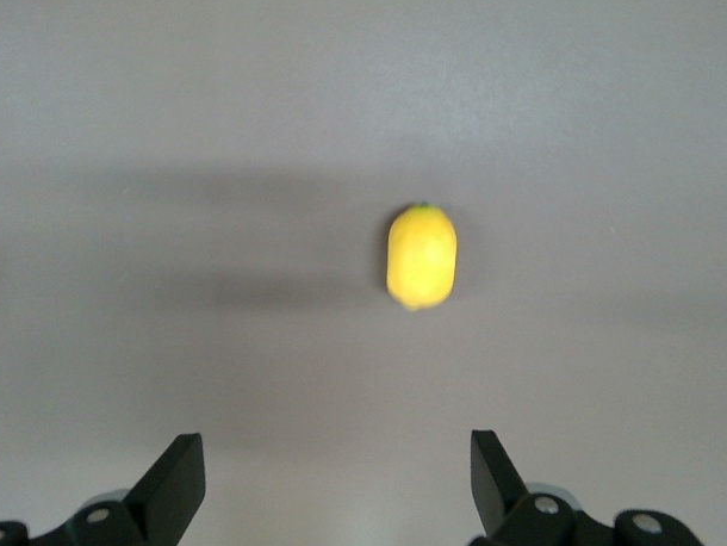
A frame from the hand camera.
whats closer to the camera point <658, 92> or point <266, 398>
It looks like point <658, 92> is nearer.
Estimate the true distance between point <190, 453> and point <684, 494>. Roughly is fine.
~22 in
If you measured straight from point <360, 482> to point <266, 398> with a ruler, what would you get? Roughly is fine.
Around 5 in, point to point.
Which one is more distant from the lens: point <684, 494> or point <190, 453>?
The more distant is point <684, 494>.
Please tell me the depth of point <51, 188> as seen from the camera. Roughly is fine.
Its depth is about 16 in.
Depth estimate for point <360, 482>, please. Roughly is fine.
Looks like 19 in.
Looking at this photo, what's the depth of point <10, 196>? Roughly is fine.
16 in or so.
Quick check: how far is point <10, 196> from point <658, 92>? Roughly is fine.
Estimated: 22 in.
